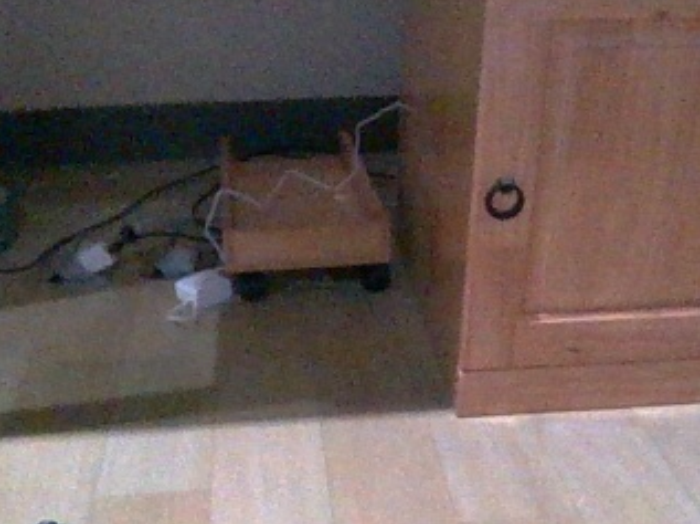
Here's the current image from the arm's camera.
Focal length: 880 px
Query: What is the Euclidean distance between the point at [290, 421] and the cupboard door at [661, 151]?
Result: 52.5 cm
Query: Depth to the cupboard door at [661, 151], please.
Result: 96.3 cm
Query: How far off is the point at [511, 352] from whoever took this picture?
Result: 104.9 cm
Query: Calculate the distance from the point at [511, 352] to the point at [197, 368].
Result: 42.1 cm
